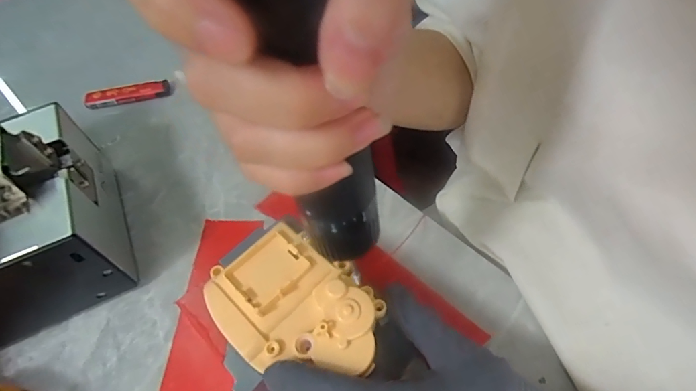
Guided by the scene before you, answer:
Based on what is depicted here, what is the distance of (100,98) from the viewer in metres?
0.417

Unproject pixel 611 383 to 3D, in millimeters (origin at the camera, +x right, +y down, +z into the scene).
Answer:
(148, 105, 236)

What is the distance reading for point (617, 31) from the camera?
17.9 centimetres

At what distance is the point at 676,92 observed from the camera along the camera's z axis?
16.6 centimetres

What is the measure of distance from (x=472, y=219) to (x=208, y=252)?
202mm

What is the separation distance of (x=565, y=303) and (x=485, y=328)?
54 millimetres

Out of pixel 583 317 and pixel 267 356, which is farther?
pixel 583 317

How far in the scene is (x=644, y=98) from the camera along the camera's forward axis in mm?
177

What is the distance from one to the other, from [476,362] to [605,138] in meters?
0.128

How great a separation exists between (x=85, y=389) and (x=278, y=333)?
148 millimetres

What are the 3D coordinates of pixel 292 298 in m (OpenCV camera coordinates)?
(-0.031, 0.057, 0.235)

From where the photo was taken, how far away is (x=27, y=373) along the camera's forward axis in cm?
27.9

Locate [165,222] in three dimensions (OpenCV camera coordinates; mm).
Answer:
(-146, 22, 336)

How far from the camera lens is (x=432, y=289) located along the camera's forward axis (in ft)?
0.946

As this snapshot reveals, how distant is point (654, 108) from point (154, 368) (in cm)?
31.1

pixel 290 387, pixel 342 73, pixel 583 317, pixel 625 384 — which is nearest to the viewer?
pixel 342 73

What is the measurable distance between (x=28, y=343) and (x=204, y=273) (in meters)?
0.125

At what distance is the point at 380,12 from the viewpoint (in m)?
0.106

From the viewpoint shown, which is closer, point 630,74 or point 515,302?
point 630,74

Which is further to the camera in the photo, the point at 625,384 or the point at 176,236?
the point at 176,236

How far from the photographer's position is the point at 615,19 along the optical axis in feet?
0.586

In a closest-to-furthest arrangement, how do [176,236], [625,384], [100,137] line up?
[625,384], [176,236], [100,137]

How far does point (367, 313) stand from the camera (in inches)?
8.69
